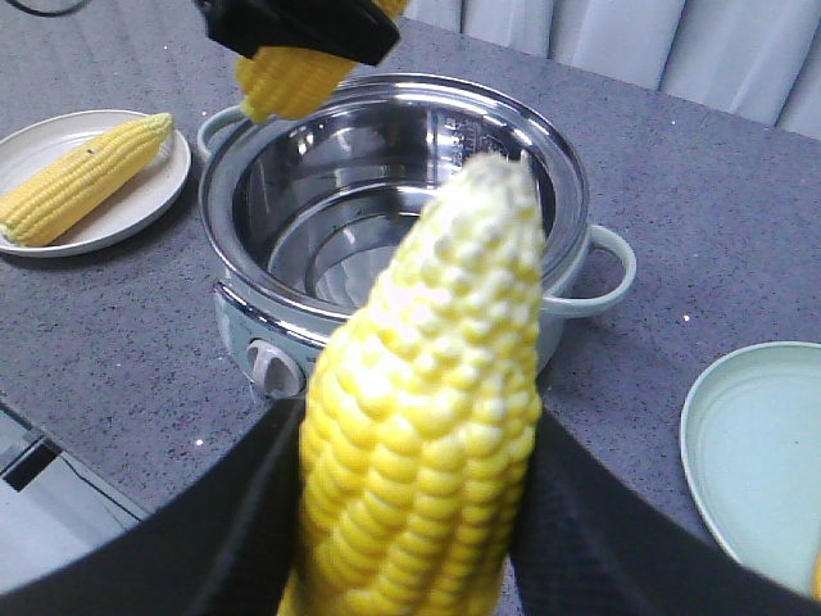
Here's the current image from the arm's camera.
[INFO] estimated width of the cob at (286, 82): 4.8 cm
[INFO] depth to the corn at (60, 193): 52.7 cm
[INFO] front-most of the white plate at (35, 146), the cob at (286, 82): the cob
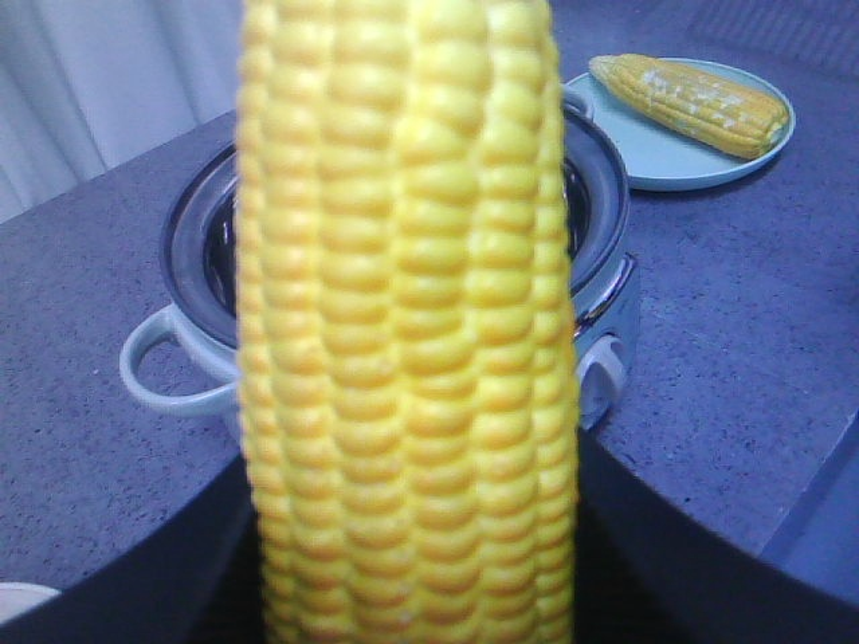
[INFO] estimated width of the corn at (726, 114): 5.1 cm
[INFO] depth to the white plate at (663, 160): 54.9 cm
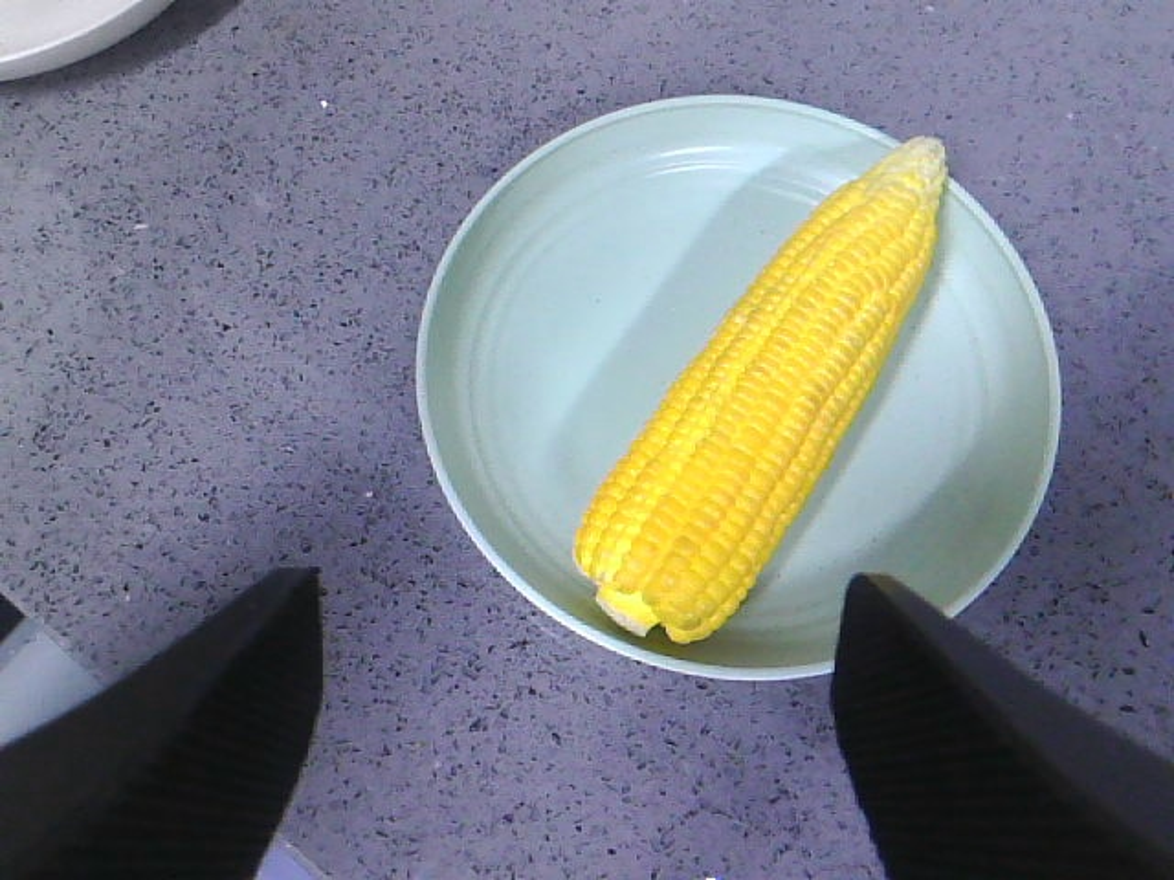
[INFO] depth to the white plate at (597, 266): 31.6 cm
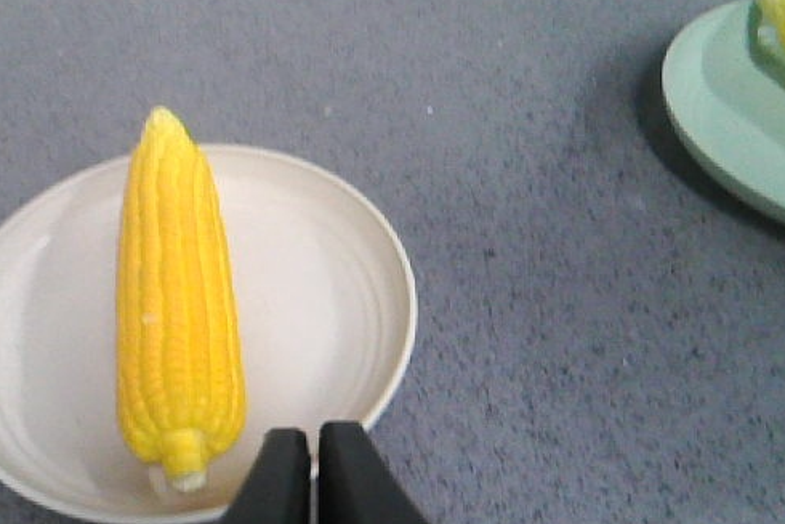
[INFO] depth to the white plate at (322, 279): 36.4 cm
